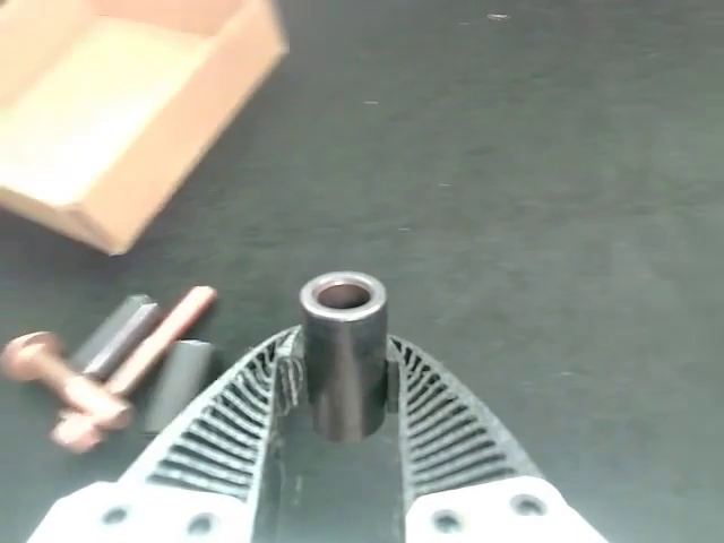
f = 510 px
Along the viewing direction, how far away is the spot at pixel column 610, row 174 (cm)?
The spot at pixel column 610, row 174 sits about 23.1 cm away.
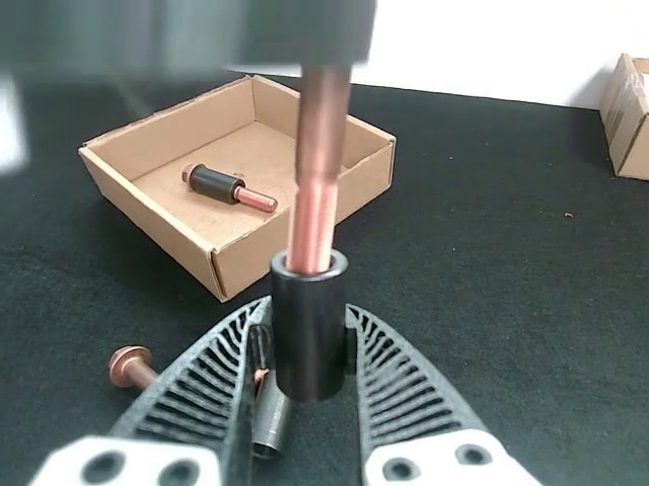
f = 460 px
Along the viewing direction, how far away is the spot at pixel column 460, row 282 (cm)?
The spot at pixel column 460, row 282 sits about 28.6 cm away.
